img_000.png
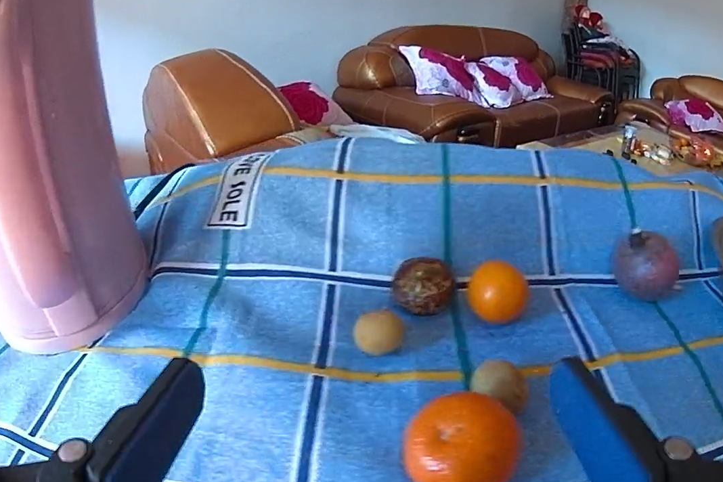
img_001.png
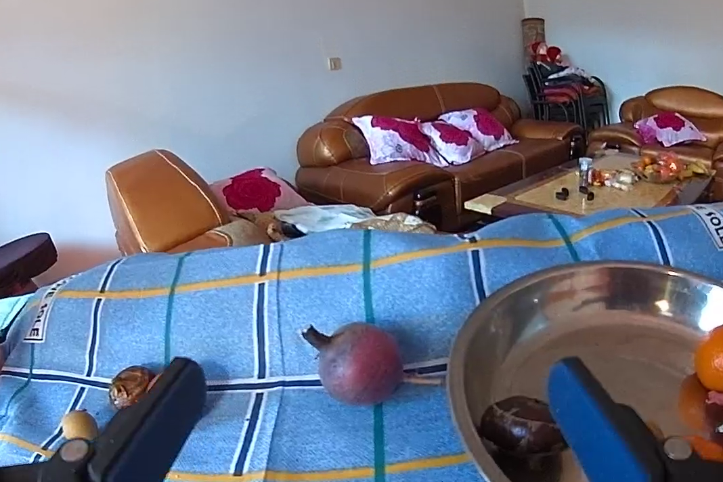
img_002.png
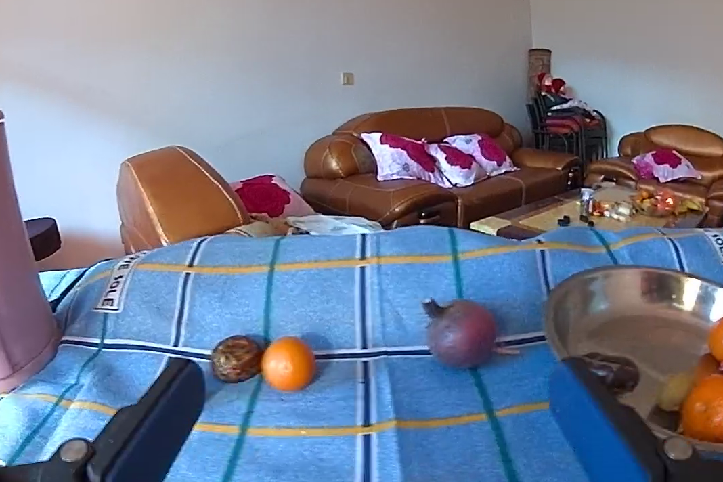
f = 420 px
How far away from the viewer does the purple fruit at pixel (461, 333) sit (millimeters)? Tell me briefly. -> 270 millimetres.
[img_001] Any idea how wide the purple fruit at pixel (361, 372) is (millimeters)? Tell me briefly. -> Around 48 millimetres across.
